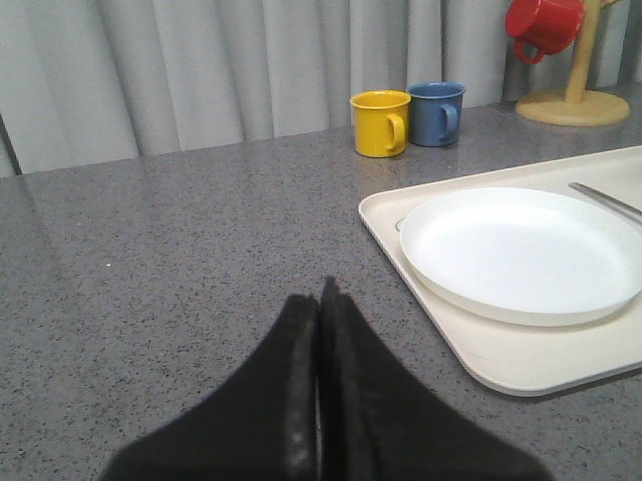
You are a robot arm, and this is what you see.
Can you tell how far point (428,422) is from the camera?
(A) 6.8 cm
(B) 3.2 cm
(A)
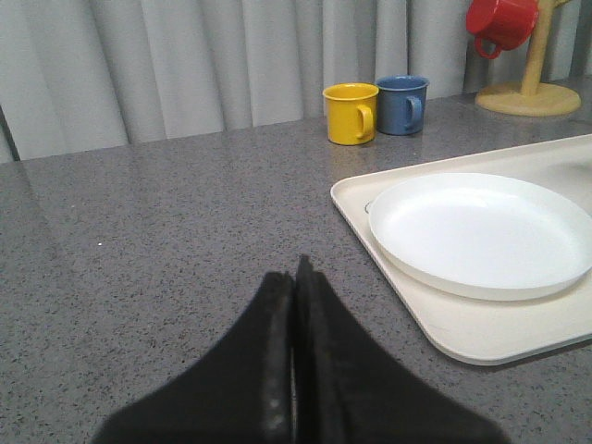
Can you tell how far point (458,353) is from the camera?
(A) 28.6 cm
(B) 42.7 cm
(A)
